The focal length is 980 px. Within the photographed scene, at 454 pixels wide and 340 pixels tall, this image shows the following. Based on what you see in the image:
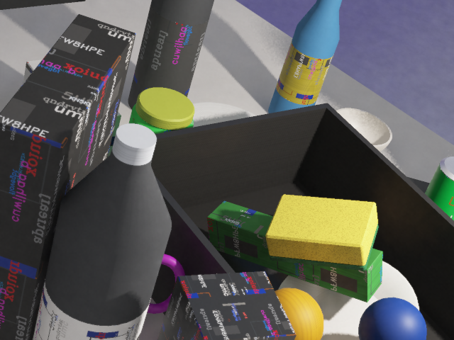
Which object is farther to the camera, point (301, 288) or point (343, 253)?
point (301, 288)

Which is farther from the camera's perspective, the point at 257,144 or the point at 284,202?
the point at 257,144

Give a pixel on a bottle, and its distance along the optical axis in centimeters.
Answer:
(107, 247), 72.5 centimeters

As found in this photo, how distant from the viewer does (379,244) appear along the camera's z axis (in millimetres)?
1164

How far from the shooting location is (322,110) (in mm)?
1195

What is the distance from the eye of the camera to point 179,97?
1.149m

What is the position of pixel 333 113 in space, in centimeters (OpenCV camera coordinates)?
(13.0, -6.9, 118.9)

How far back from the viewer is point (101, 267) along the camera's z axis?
0.735m

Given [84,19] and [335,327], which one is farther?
[335,327]

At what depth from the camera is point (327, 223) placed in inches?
38.98

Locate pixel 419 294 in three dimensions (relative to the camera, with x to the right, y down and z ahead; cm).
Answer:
(22.1, 14.3, 112.4)

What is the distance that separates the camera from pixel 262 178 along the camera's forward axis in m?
1.214

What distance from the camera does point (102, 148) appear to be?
35.28 inches

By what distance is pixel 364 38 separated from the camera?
3.367 m

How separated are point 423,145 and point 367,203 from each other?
0.447 m

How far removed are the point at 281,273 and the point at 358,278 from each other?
0.139m

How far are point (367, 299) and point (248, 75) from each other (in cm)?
53.6

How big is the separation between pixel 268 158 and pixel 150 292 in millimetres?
437
